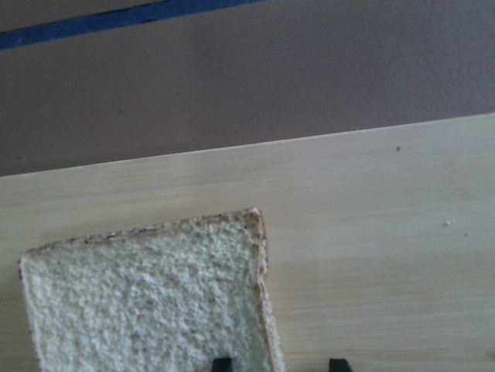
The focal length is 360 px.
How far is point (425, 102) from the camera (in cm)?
16.7
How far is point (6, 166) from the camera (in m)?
0.198
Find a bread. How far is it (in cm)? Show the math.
Position in the image: (168, 297)
Edges: (31, 325), (265, 290)
Apparent size = sqrt((265 - 31)^2 + (325 - 290)^2) = 237 px
Real size: about 10.8 cm
Depth = focal length * real size / apparent size = 360 * 10.8 / 237 = 16.4 cm
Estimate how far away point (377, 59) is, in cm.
17.1
